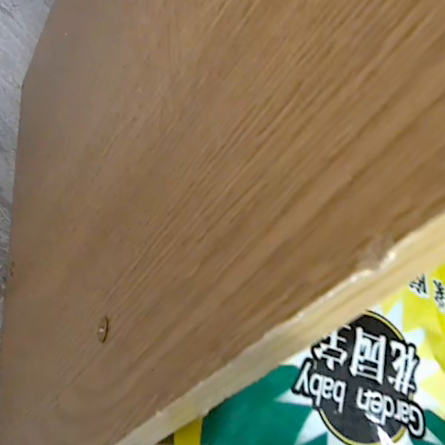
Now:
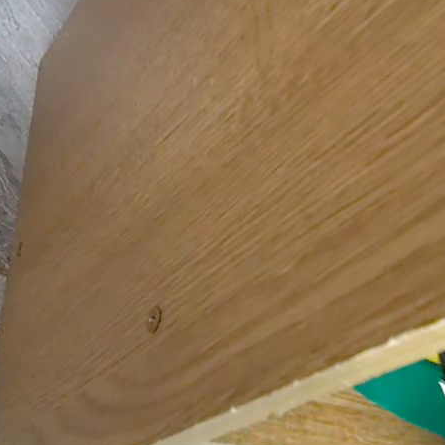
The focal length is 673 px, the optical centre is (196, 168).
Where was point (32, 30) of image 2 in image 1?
[12, 52]
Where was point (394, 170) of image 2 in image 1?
[264, 166]
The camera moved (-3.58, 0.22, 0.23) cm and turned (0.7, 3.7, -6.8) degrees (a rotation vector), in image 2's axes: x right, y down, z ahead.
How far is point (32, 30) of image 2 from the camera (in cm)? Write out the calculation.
Match in image 1: (12, 52)
Lens distortion: small, but non-square pixels can throw off triangulation
Estimated depth ≈ 45.2 cm
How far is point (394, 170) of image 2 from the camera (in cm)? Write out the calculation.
Match in image 1: (264, 166)
Lens distortion: small
With the camera's turn undone = (264, 166) rotated by (-0.7, -3.7, 6.8) degrees = (220, 180)
Shift in x = 220 - 394 = -174 px
Pixels from centre = 220 - 196 = 24 px
Depth = (focal length · move right - pixels from centre · move ahead) / shift = (673 · (-3.58) - 24 · 0.23) / (-174) = (-2409.34 - 5.52) / (-174) = -2414.86 / (-174) = 13.9 cm
